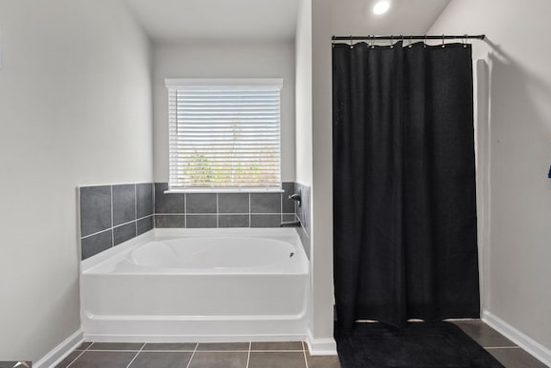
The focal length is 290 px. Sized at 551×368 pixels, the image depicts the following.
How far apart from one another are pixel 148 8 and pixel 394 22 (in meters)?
2.11

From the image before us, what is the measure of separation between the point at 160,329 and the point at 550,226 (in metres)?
2.35

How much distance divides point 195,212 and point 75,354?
149cm

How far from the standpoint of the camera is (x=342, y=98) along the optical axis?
1846mm

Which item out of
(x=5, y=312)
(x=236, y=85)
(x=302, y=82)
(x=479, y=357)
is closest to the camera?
(x=5, y=312)

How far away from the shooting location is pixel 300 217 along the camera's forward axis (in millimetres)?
2465

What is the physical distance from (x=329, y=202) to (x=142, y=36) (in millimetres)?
2374

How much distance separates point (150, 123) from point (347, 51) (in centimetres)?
205

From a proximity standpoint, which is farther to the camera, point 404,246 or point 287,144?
point 287,144

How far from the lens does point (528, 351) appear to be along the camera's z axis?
1.68 m

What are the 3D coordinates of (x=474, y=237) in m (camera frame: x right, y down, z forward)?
(1.31, 0.35, 1.91)

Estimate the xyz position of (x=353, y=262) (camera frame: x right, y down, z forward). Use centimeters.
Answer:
(50, 50, 187)

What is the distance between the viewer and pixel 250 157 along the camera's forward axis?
3.02 meters

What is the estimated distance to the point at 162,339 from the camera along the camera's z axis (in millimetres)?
1843

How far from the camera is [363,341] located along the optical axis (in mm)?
1817

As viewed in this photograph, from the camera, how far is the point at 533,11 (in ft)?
5.34

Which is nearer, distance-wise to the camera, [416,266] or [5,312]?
[5,312]

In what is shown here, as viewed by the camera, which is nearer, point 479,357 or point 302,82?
point 479,357

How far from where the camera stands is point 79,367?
1608 millimetres

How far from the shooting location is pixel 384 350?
1.73 meters

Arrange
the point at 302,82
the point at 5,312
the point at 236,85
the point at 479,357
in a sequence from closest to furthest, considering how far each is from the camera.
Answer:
the point at 5,312
the point at 479,357
the point at 302,82
the point at 236,85

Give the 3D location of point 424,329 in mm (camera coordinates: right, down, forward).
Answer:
(981, 957, 1932)

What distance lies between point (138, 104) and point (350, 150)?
197 cm
